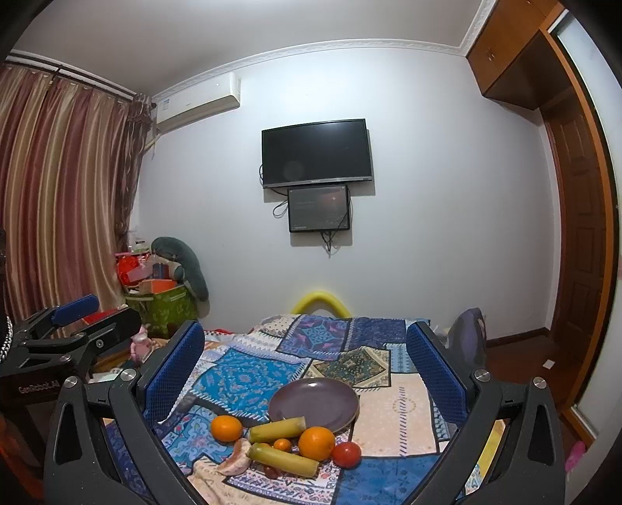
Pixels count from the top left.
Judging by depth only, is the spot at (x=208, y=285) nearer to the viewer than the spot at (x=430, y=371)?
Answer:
No
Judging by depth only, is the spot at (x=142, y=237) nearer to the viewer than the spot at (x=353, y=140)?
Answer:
No
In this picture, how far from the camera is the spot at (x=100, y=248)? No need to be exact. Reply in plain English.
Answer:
From where the picture was taken, the spot at (x=100, y=248) is about 1.3 m away.
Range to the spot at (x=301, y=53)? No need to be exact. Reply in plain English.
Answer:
The spot at (x=301, y=53) has a depth from the camera of 1.4 m.
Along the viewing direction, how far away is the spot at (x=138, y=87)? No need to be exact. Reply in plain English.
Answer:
In camera coordinates, the spot at (x=138, y=87) has a depth of 1.5 m.
